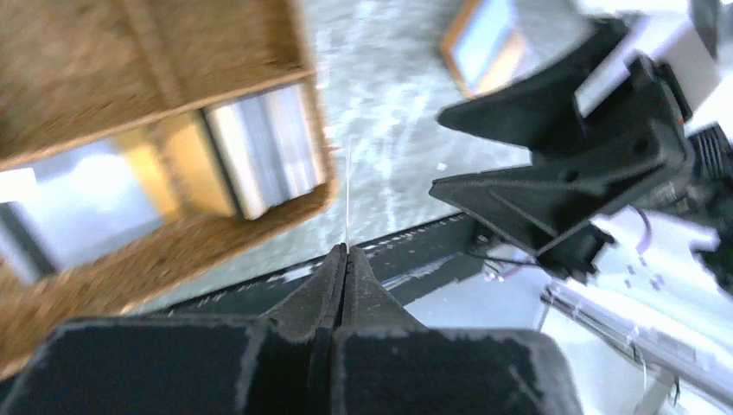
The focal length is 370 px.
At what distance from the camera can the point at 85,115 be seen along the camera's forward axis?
21.5 cm

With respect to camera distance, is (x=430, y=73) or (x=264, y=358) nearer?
(x=264, y=358)

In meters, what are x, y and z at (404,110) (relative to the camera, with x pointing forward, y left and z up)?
(0.382, -0.040, 0.102)

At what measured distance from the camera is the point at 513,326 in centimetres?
83.9

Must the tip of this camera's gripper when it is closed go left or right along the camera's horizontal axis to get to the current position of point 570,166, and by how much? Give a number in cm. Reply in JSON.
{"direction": "right", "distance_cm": 11.4}

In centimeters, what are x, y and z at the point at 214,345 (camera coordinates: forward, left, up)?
(3.2, 1.3, -1.2)

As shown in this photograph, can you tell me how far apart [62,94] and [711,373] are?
3.341 ft

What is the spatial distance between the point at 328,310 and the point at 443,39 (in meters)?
0.365

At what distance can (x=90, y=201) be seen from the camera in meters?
0.240

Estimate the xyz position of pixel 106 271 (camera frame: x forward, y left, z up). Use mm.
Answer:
(252, 177, -42)

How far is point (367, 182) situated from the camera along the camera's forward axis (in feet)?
1.280

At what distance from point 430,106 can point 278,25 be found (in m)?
0.208

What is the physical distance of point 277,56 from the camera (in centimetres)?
25.5

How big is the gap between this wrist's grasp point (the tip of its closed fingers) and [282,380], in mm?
104

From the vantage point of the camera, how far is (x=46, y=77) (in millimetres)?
205

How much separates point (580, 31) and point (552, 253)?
0.322 m

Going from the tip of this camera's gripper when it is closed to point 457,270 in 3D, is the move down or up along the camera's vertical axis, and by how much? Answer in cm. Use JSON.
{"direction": "down", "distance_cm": 7.5}

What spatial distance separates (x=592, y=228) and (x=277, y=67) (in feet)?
1.514

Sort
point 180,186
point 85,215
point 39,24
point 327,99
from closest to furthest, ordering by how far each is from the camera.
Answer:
point 39,24, point 85,215, point 180,186, point 327,99

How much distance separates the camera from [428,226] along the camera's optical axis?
0.487 metres

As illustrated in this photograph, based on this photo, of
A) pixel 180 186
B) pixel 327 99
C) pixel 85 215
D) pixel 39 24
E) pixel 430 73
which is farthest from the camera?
pixel 430 73

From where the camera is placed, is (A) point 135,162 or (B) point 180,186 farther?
(B) point 180,186

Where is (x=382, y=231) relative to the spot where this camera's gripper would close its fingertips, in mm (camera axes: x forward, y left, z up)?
(286, -26, -7)

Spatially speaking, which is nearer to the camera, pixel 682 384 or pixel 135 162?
pixel 135 162

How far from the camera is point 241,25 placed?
25.6cm

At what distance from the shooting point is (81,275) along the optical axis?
250 mm

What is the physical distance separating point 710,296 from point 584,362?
26.91 inches
